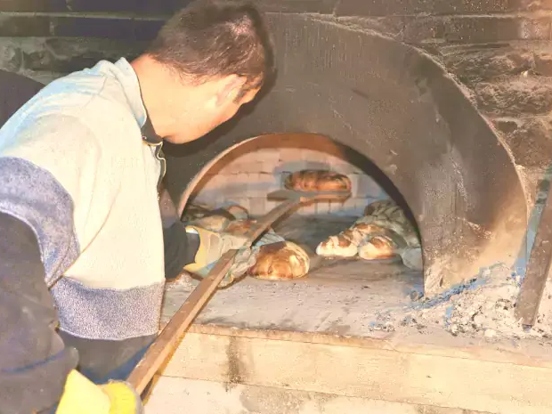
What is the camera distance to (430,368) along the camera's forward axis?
201 cm

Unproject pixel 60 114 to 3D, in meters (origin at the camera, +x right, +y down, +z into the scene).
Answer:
(-0.38, -0.16, 1.10)

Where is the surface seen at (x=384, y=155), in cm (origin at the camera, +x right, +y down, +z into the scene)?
(41, -20, 239)

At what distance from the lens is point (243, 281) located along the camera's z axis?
8.91ft

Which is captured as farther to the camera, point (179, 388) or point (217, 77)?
point (179, 388)

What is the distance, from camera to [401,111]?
2313 millimetres

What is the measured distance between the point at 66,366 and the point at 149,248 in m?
0.32

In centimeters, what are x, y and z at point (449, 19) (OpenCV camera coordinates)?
(60, -65, 216)

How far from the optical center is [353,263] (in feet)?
9.77

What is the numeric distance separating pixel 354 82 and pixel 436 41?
32 cm

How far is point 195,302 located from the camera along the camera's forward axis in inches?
67.8

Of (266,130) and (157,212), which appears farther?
(266,130)

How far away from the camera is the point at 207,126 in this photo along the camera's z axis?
1.46 meters

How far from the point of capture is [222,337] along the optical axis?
220cm

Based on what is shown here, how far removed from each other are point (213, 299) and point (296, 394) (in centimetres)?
51

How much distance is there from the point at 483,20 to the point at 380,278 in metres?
1.16

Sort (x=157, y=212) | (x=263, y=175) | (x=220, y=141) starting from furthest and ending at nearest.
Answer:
(x=263, y=175) → (x=220, y=141) → (x=157, y=212)

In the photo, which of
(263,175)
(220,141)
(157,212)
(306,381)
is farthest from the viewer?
(263,175)

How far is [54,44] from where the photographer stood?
8.40 feet

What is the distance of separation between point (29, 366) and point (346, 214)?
9.46 feet

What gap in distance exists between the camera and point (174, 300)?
249 centimetres

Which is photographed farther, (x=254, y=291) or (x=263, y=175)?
(x=263, y=175)

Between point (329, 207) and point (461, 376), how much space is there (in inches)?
74.9
